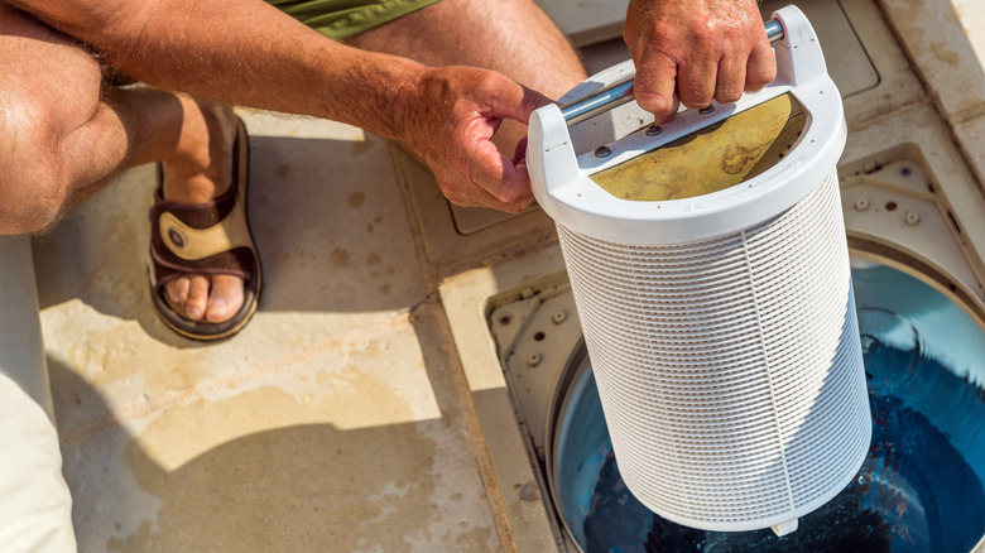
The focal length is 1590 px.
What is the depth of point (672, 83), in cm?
103.7
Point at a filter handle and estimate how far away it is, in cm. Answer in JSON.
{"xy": [626, 90], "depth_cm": 104.9}
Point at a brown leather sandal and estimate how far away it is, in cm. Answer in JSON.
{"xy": [206, 249], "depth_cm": 147.6}
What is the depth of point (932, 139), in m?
1.393
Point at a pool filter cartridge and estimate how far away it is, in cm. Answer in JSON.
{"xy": [720, 294], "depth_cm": 100.3}
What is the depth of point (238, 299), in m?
1.461
